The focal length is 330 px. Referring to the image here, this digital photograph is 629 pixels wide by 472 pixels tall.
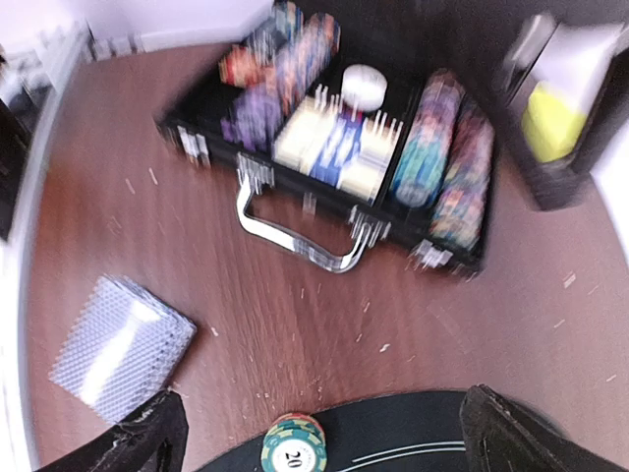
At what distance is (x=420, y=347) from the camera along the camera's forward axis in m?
0.245

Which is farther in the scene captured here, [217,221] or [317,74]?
[317,74]

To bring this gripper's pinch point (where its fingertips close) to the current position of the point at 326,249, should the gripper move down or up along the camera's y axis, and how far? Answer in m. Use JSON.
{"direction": "up", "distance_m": 0.042}

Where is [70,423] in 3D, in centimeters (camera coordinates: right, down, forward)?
(-18.7, 14.3, 17.4)

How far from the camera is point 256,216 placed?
0.263 m

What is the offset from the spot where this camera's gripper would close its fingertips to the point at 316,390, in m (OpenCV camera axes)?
(-0.003, 0.058, 0.129)

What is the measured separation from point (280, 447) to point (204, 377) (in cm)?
7.4

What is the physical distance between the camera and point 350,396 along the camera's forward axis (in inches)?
8.77

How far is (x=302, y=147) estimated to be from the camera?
0.265m

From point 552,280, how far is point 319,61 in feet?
1.086

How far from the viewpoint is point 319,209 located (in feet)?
0.853

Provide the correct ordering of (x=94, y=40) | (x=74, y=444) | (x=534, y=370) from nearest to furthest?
1. (x=74, y=444)
2. (x=534, y=370)
3. (x=94, y=40)

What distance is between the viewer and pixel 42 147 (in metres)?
0.249

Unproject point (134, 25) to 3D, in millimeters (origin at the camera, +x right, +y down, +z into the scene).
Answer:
(-256, -288, 352)

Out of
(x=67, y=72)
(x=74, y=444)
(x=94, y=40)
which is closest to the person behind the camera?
(x=74, y=444)

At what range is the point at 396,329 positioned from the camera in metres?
0.248

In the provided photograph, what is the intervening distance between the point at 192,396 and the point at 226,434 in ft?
0.117

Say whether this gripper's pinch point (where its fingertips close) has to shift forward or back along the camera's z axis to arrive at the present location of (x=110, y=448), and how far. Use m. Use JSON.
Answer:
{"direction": "back", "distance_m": 0.037}

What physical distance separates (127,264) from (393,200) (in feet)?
0.726

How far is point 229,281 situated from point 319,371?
0.306ft

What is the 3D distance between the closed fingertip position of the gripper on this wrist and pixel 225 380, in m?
0.147

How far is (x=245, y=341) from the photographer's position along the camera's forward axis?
226 mm

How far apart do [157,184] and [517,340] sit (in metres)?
0.350

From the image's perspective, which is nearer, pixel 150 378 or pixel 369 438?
pixel 150 378

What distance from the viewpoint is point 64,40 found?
0.312 m

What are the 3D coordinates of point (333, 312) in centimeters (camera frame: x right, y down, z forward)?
(1.1, 5.9, 24.5)
